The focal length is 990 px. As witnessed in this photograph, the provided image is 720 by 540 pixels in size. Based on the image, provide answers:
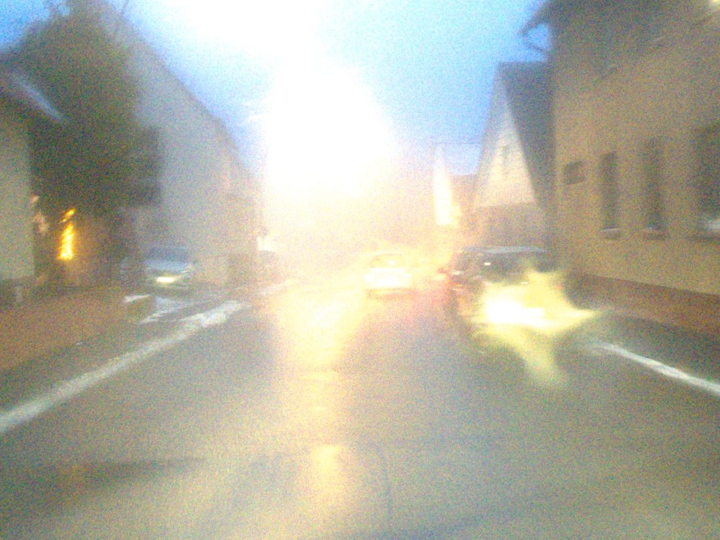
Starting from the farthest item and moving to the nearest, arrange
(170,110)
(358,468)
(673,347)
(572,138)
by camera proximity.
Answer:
(170,110) > (572,138) > (673,347) > (358,468)

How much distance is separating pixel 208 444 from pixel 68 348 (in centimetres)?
898

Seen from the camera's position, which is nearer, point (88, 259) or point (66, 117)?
point (66, 117)

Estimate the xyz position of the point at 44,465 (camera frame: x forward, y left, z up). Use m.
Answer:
(7.79, 2.44, -1.44)

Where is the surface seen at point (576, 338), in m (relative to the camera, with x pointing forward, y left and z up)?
(15.67, -3.46, -1.04)

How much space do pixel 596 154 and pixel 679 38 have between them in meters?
5.30

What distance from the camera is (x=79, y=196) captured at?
19.8m

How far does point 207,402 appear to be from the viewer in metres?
10.9

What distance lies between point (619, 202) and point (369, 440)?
12640mm

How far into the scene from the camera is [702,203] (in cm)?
1474

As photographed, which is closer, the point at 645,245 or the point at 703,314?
the point at 703,314

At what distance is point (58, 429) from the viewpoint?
373 inches

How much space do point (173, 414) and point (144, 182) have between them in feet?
40.4

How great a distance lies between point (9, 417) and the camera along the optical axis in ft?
32.8

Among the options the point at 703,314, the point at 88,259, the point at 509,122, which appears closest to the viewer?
the point at 703,314

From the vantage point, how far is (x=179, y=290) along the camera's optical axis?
34333 mm

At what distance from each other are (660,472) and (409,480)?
174 centimetres

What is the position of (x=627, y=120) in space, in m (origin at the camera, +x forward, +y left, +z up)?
(18.21, -5.00, 2.65)

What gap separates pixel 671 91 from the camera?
51.2 feet

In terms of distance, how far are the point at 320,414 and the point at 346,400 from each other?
0.88 meters

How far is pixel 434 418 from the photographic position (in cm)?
917

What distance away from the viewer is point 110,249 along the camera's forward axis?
71.5ft

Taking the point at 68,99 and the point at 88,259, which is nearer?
the point at 68,99
